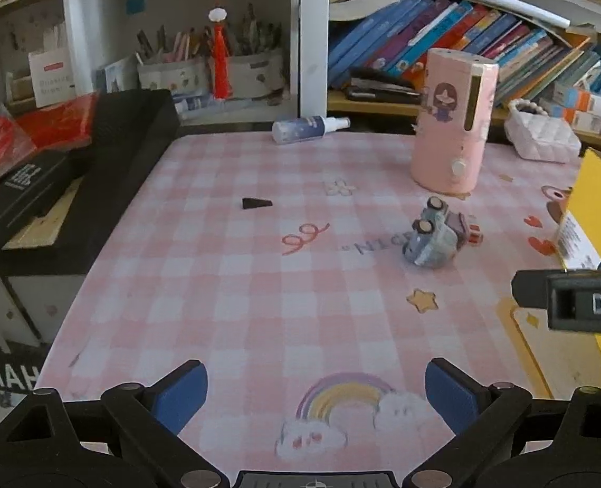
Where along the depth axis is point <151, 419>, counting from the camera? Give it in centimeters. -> 7.6
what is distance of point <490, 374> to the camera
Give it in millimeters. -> 245
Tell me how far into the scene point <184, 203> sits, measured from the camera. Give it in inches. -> 16.8
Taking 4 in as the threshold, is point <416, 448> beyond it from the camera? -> yes
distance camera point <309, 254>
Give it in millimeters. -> 354
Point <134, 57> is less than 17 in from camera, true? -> no
